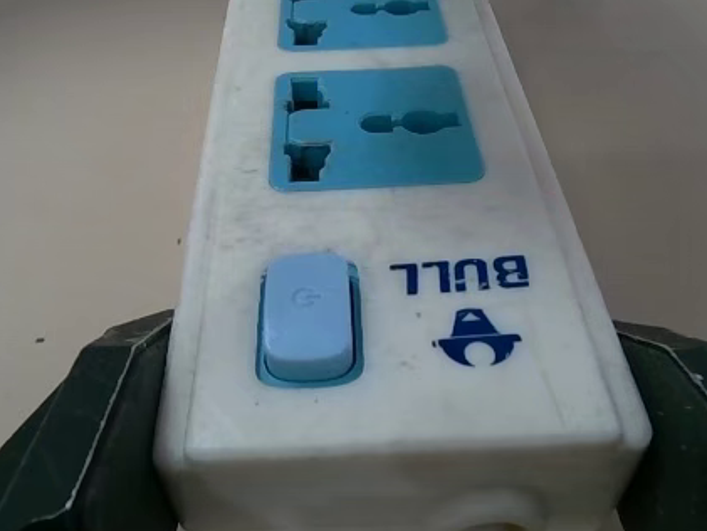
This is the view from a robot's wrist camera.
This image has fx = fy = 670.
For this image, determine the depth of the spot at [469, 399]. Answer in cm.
Close to 7 cm.
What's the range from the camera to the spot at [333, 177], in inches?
I'd say 4 in.
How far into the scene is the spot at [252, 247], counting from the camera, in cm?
Roughly 9 cm from the viewpoint.
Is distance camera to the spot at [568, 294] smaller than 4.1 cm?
No.
